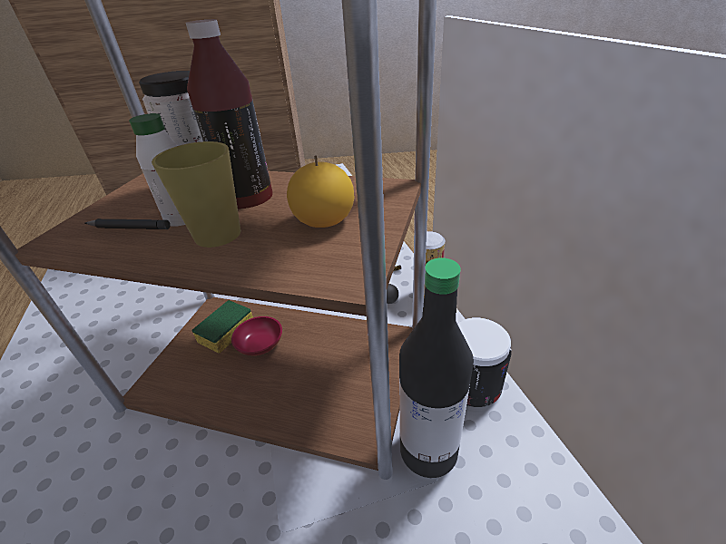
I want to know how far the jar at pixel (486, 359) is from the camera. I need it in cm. 50.8
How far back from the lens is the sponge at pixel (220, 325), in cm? 67.0
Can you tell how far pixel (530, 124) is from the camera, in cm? 93.5
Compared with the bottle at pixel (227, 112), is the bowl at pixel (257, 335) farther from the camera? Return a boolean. true
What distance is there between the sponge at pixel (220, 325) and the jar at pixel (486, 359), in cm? 43.1
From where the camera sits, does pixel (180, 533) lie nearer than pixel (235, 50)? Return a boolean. true
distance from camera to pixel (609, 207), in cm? 78.1
